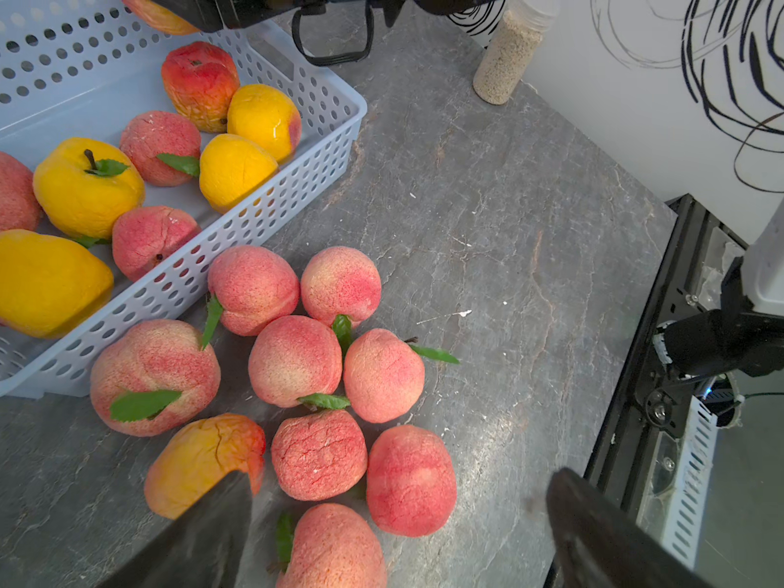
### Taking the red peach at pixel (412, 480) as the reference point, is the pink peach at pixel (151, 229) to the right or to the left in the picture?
left

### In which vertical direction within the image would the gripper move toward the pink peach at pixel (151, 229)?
up

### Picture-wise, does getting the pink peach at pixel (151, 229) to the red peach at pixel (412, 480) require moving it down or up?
down

